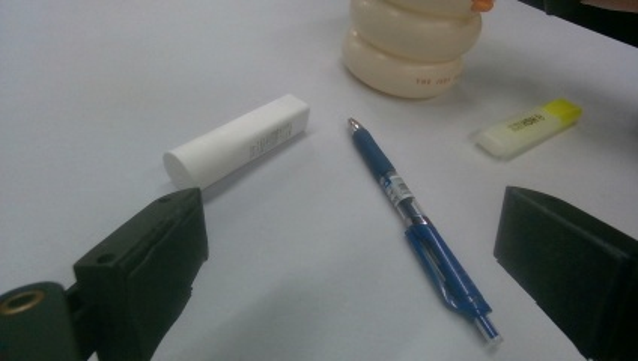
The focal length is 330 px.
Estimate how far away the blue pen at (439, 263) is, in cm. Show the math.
Physical size ~ 14.1 cm
Edge pixels: (349, 128), (492, 343)
Apparent size = sqrt((492 - 349)**2 + (343 - 128)**2) = 258 px
Depth = focal length * physical size / apparent size = 330 * 14.1 / 258 = 18.0 cm
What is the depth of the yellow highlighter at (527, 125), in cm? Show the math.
Physical size ~ 2.4 cm
Edge pixels: (523, 115), (536, 144)
Apparent size = sqrt((536 - 523)**2 + (144 - 115)**2) = 32 px
Depth = focal length * physical size / apparent size = 330 * 2.4 / 32 = 24.8 cm
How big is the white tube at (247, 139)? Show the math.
Physical size ~ 9.0 cm
Edge pixels: (170, 178), (308, 109)
Apparent size = sqrt((308 - 170)**2 + (178 - 109)**2) = 154 px
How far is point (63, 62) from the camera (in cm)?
23.0
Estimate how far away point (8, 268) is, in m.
0.131
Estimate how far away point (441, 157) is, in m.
0.221
